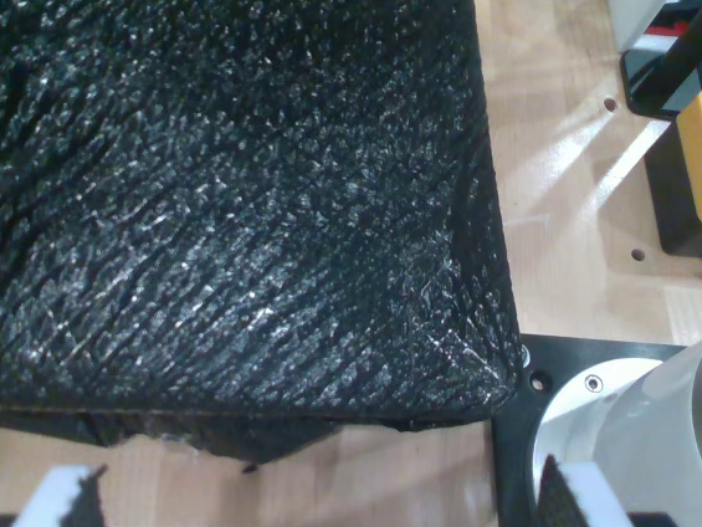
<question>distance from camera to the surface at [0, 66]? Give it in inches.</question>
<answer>11.7 inches</answer>
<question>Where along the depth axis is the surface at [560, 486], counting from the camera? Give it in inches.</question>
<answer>4.5 inches</answer>
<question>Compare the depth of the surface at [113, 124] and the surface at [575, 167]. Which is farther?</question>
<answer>the surface at [575, 167]</answer>
